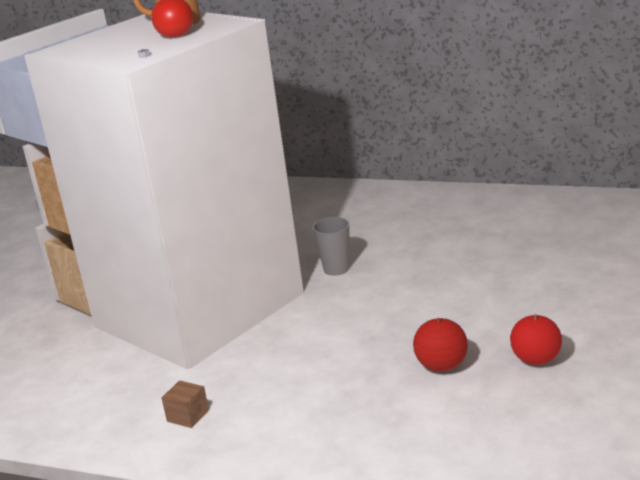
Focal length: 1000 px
the cup at pixel (333, 244) long side ... 0.3 ft.
width (the cup at pixel (333, 244)) ... 0.2 ft.
deeper object, the block at pixel (185, 403) vs the cup at pixel (333, 244) ... The cup.
